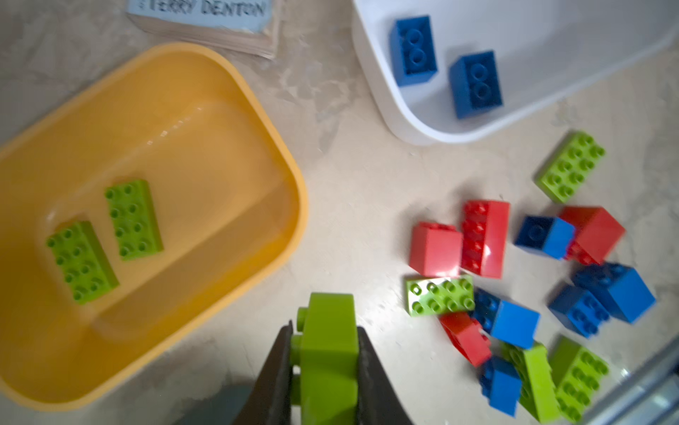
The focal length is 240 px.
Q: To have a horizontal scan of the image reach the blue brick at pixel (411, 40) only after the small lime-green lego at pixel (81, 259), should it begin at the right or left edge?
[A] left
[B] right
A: A
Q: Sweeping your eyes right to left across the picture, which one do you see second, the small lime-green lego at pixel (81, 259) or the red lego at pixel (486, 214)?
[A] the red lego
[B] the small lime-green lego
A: B
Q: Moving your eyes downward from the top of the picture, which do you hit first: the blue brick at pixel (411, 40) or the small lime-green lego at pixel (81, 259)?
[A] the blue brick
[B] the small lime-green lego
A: A
